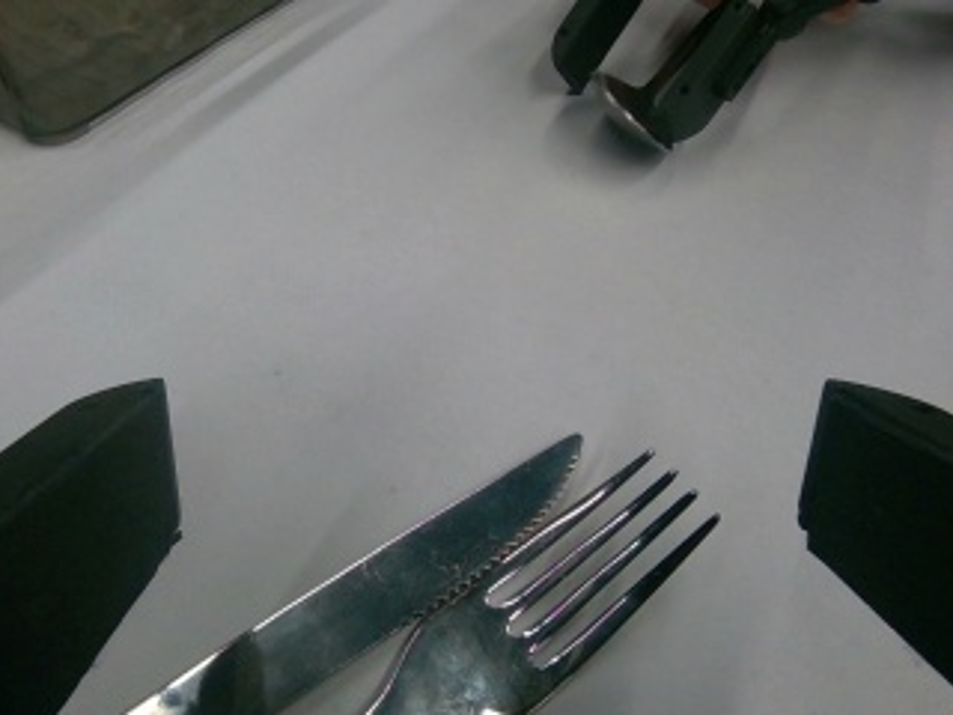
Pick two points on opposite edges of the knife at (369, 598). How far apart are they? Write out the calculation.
Actual size ≈ 1.4 cm
Opposite edges: (349, 568), (392, 633)
Size in pixels = √((392 - 349)² + (633 - 568)²) = 78 px
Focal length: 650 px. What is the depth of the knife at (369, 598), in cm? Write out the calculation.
Depth = focal length × actual size / size in pixels = 650 × 1.4 / 78 = 11.7 cm
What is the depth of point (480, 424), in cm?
14.8
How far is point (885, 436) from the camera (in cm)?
6.9
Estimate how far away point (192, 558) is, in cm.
12.4
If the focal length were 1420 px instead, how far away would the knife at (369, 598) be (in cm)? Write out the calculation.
Depth = focal length × actual size / size in pixels = 1420 × 1.4 / 78 = 25.5 cm
